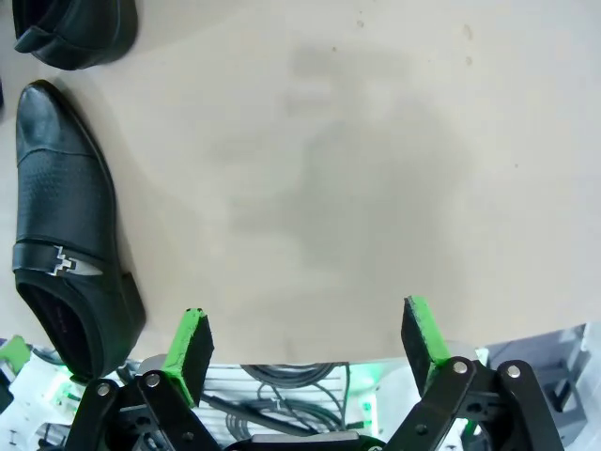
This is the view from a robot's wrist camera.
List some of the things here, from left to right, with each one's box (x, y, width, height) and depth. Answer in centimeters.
black leather shoe: [13, 81, 133, 299]; 22.5 cm
black leather shoe: [13, 0, 125, 70]; 14.1 cm

